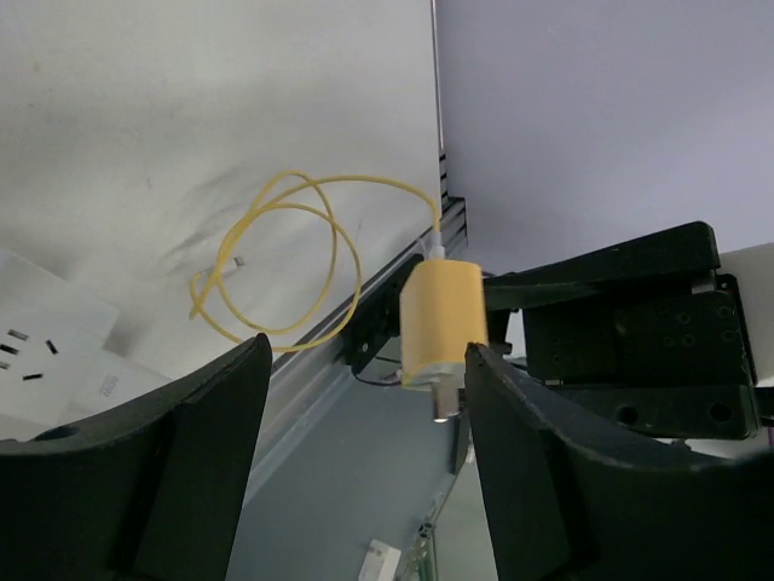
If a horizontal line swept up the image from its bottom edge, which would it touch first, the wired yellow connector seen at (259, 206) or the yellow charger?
the yellow charger

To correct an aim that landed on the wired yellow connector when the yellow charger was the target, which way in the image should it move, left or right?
right

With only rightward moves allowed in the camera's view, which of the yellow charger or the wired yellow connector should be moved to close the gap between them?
the wired yellow connector

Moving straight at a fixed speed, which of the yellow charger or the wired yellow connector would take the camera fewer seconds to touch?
the yellow charger

